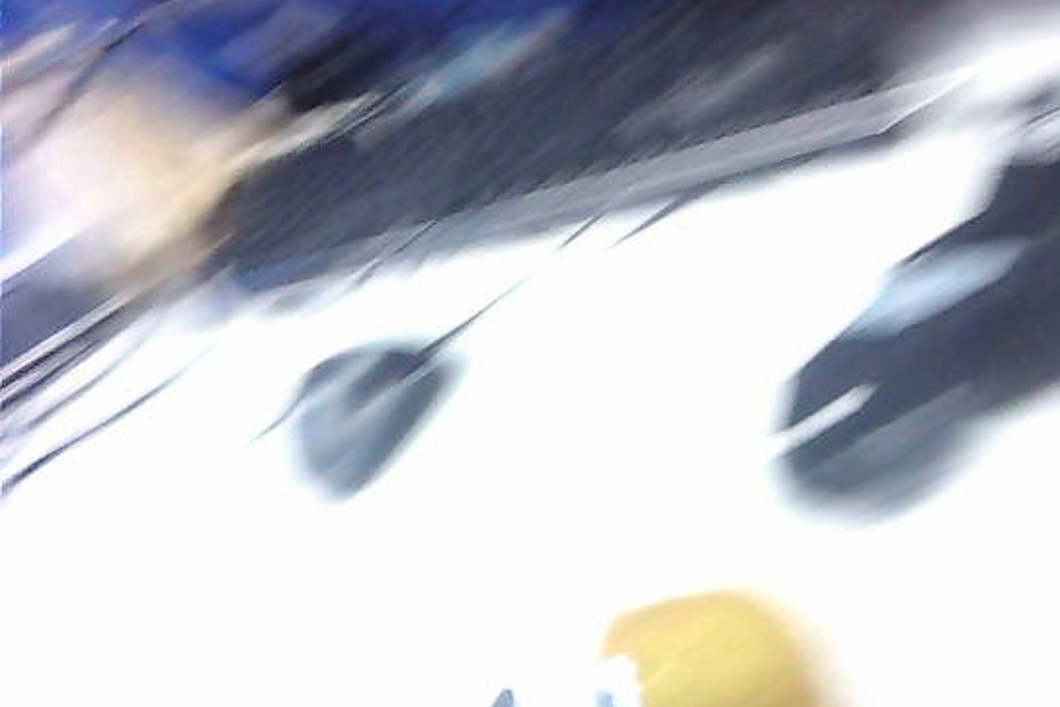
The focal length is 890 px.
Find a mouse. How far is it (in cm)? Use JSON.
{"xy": [366, 399], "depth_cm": 36.8}
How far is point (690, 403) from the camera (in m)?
0.341
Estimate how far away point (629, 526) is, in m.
0.307
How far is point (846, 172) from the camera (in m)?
0.420
